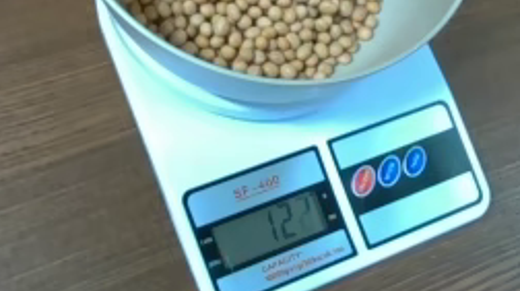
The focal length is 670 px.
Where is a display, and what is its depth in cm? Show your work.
Pixel: (283, 221)
Edges: (219, 250), (320, 209)
Apparent size = sqrt((320 - 219)^2 + (250 - 209)^2) = 109 px
Real size: about 5.1 cm
Depth = focal length * real size / apparent size = 670 * 5.1 / 109 = 31.3 cm
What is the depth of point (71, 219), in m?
0.31
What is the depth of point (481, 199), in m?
0.34
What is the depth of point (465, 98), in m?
0.37
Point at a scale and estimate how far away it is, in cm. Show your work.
Pixel: (310, 186)
Edges: (153, 165), (433, 54)
Apparent size = sqrt((433 - 153)^2 + (165 - 54)^2) = 301 px
Real size: about 15.1 cm
Depth = focal length * real size / apparent size = 670 * 15.1 / 301 = 33.6 cm
